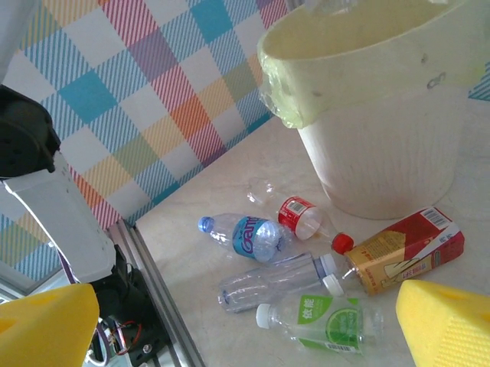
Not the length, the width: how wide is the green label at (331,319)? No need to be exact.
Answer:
0.07 meters
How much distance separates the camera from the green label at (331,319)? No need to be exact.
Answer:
0.36 meters
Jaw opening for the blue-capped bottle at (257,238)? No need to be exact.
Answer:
0.07 meters
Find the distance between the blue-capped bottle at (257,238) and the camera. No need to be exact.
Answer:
0.48 meters
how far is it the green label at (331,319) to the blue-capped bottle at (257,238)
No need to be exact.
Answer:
0.17 meters
